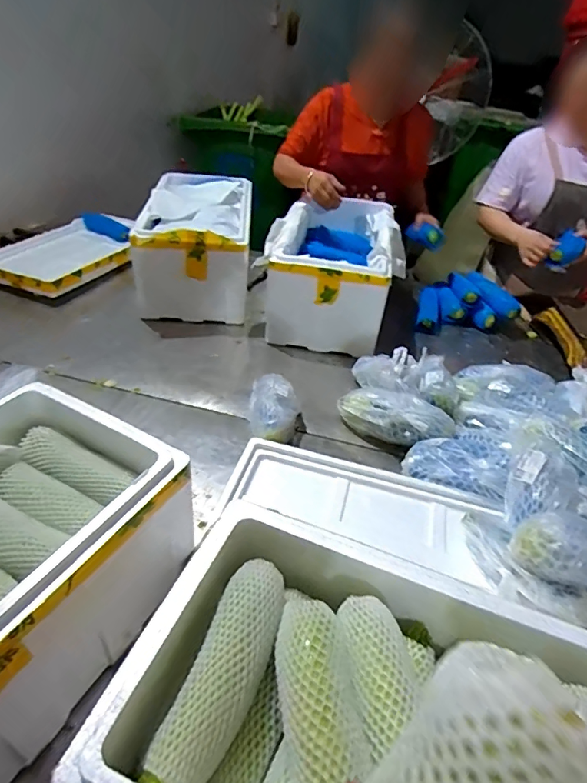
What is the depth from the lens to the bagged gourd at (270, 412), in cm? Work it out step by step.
Opposite edges: (273, 373), (273, 441)
True size parallel to the image plane ≈ 14.2 cm
Size in pixels = 441 - 373 = 68 px
Focal length ≈ 480 px
Depth = focal length * true size / size in pixels = 480 * 14.2 / 68 = 100.2 cm
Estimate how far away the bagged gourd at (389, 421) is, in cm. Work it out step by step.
Opposite edges: (337, 405), (455, 432)
True size parallel to the image plane ≈ 25.4 cm
Size in pixels = sqrt((455 - 337)^2 + (432 - 405)^2) = 121 px
Depth = focal length * true size / size in pixels = 480 * 25.4 / 121 = 100.8 cm
